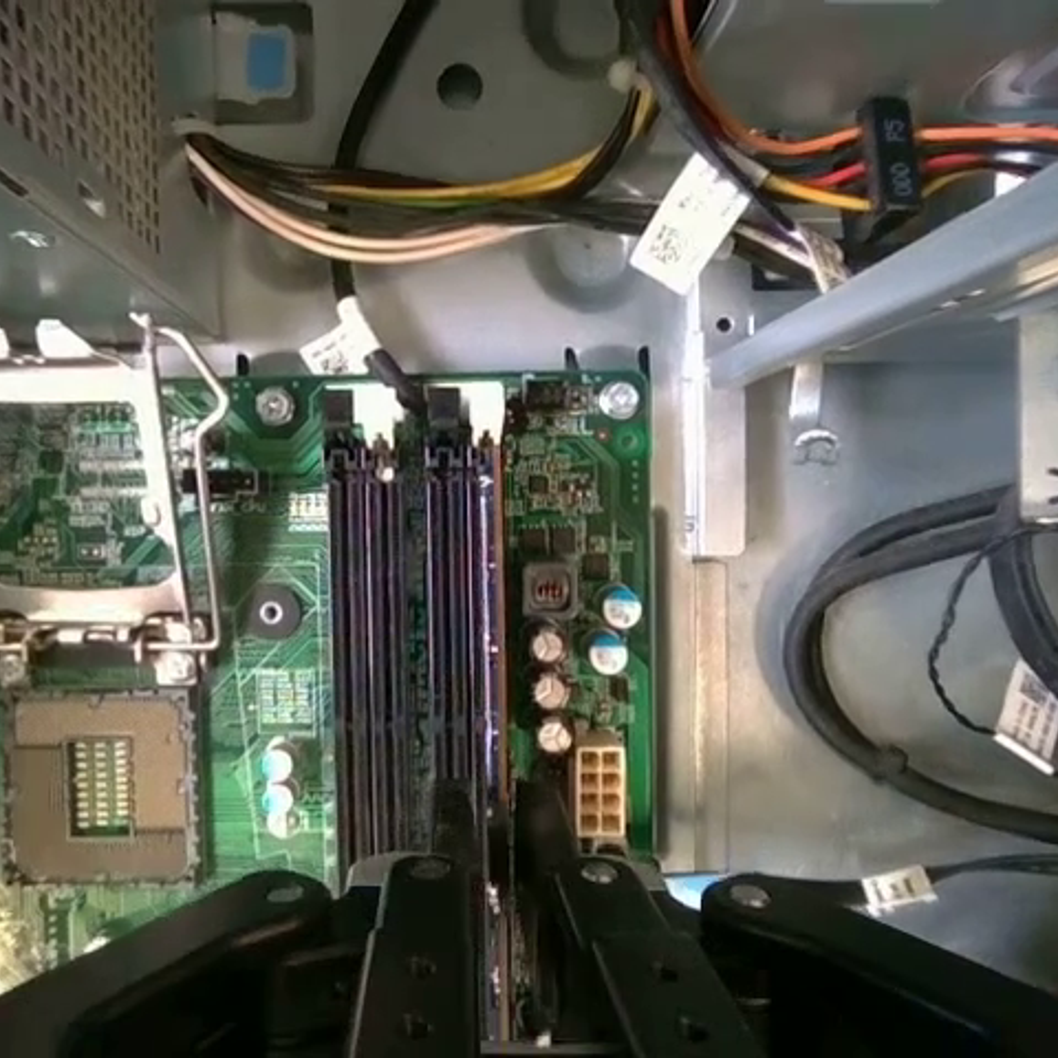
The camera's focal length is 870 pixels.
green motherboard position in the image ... <580, 474>
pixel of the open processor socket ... <95, 772>
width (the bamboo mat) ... No bamboo mat visible.
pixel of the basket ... Can't see any basket.
